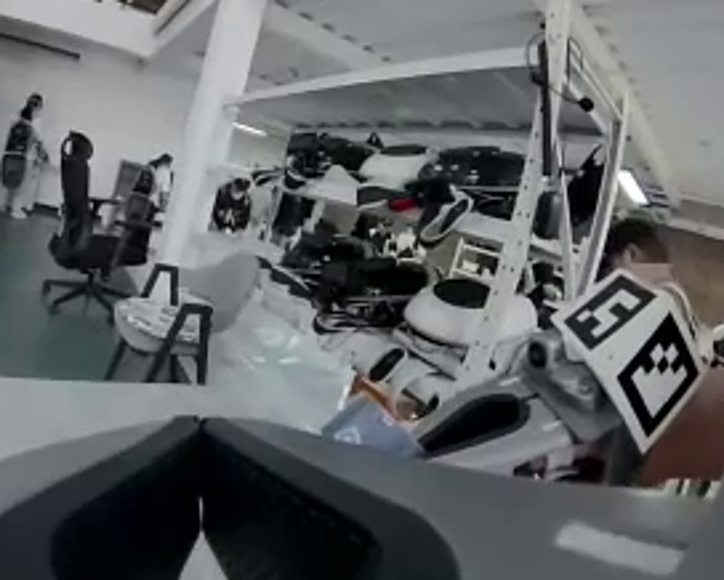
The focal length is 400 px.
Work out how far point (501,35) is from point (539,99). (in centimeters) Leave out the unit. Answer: 247.2
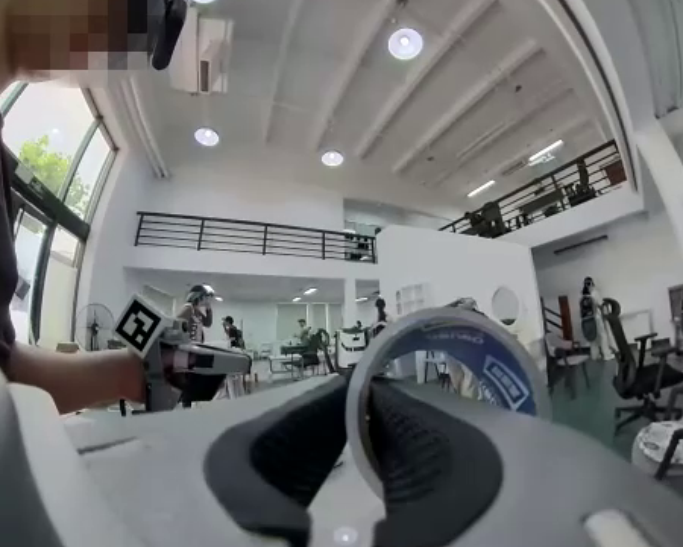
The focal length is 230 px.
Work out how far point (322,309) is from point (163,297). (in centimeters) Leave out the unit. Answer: 593.7
